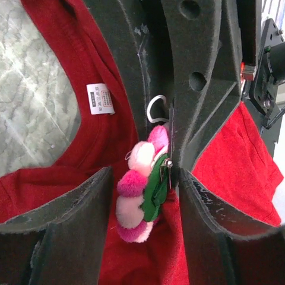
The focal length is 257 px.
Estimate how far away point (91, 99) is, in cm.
21.2
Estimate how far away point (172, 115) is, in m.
0.133
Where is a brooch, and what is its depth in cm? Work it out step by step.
Pixel: (139, 184)
Opposite edges: (125, 241), (163, 126)
Apparent size = sqrt((163 - 125)^2 + (241 - 126)^2) = 121 px
Physical size ≈ 6.5 cm
Distance = focal length * physical size / apparent size = 257 * 6.5 / 121 = 13.8 cm
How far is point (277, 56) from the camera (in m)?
0.417
